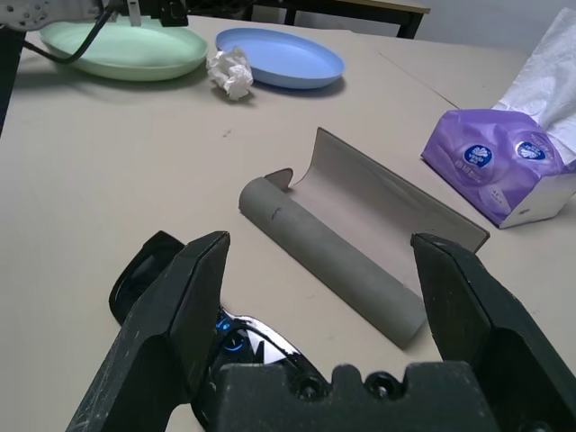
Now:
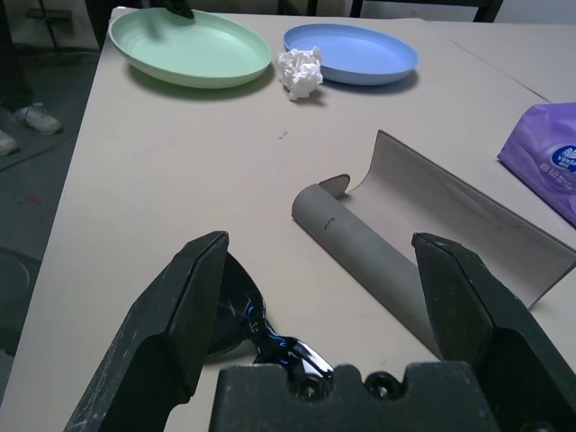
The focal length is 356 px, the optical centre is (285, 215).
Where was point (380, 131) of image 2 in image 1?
[319, 128]
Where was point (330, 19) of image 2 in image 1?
[263, 24]
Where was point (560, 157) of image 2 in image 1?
[470, 155]
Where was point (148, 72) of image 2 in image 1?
[76, 63]
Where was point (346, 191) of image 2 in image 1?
[290, 184]
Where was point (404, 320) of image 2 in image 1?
[349, 300]
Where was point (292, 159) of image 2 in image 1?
[234, 155]
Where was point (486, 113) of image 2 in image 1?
[408, 117]
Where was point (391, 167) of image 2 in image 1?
[330, 162]
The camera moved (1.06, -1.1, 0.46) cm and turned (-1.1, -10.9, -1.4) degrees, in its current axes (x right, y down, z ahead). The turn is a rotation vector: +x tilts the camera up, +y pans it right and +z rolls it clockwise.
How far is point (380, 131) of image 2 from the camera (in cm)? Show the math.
Same point in image 1: (319, 128)
Lens distortion: small
Without the rotation = (319, 128) rotated by (1.1, 10.9, 1.4) degrees = (392, 119)
Parallax in x = 392 − 380 = 12 px
Pixels from centre = 392 − 285 = 107 px
Depth = (focal length × move right − pixels from centre × move ahead) ÷ parallax = (356 × 1.06 − 107 × 0.46) ÷ 12 = (377.36 − 49.22) ÷ 12 = 328.14 ÷ 12 = 27.3 cm
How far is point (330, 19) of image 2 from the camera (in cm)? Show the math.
Same point in image 1: (263, 24)
Lens distortion: small
Without the rotation = (263, 24) rotated by (1.1, 10.9, 1.4) degrees = (336, 14)
Parallax in x = 336 − 330 = 6 px, too small to triangulate
Depth ≈ 65.7 cm
